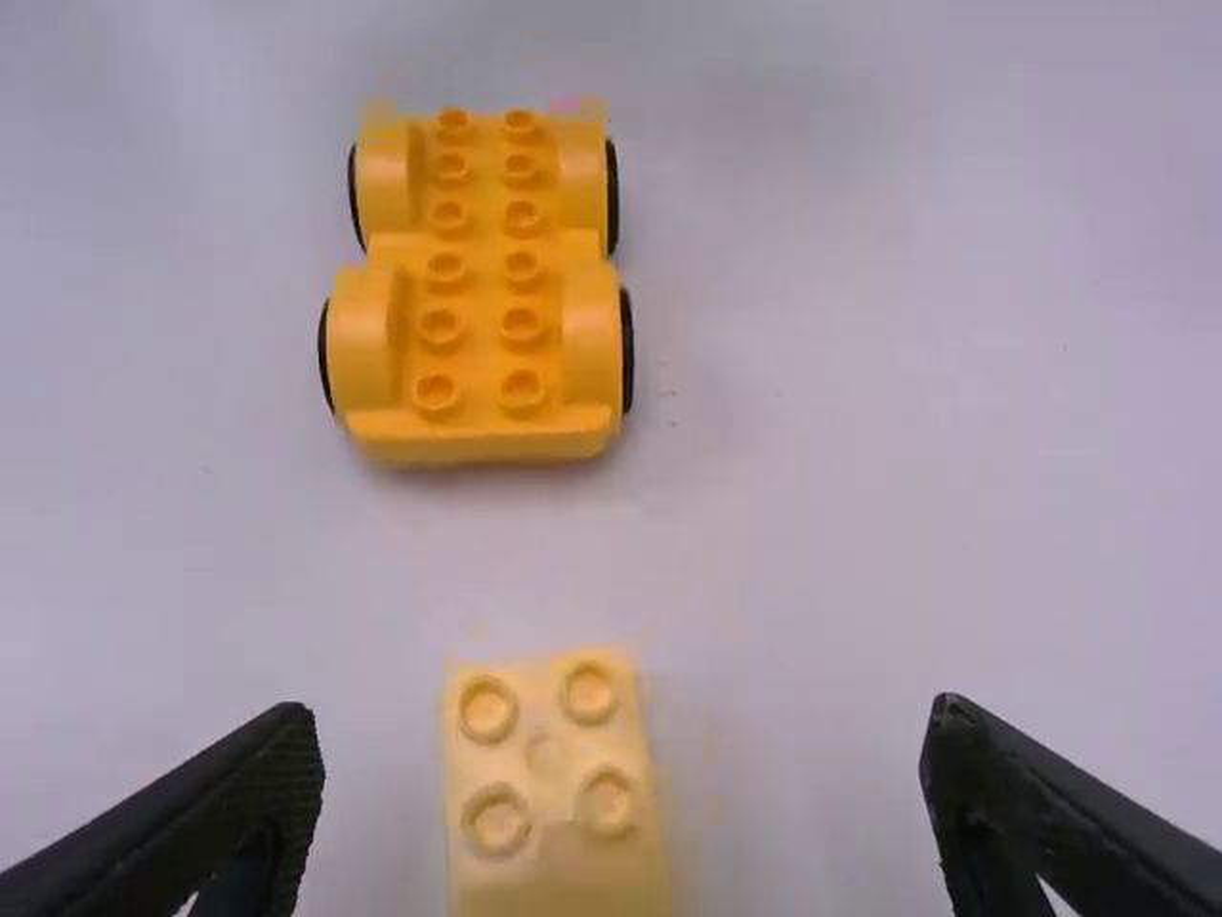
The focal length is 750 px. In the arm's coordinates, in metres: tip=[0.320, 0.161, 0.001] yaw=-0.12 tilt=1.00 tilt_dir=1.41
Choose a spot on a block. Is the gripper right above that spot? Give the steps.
Block: at (552, 793)
Spot straight below the gripper: (611, 770)
Offset right in the picture ≈ -0.009 m
Offset up in the picture ≈ -0.003 m
Picture right, in the arm's axes = (cos(yaw), sin(yaw)) = (cos(-0.12), sin(-0.12)) = (0.993, -0.120)
Picture up, in the arm's axes = (-sin(yaw), cos(yaw)) = (0.120, 0.993)
Move = offset right × picture right + offset up × picture up = -0.009 × (0.993, -0.120) + (-0.003) × (0.120, 0.993) = (-0.009, -0.002) m
New position = tip + move = (0.320, 0.161) + (-0.009, -0.002) = (0.311, 0.159) m
Distance to move = √((-0.009)² + (-0.002)²) = 0.009 m
Lined up (within 0.02 m)? 0.009 < 0.02, so yes
